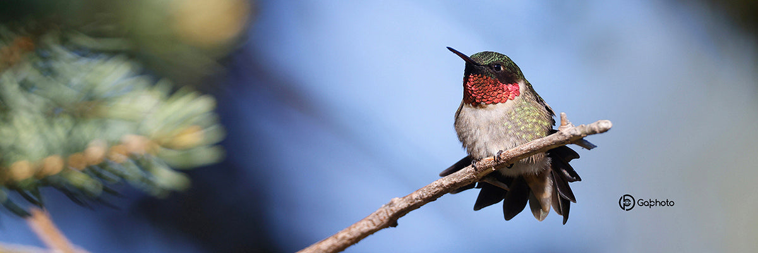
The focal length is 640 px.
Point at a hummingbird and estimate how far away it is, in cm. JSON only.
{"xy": [505, 129], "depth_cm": 20.7}
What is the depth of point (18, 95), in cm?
15.1
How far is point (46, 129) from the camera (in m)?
0.15
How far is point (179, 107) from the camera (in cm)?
15.3
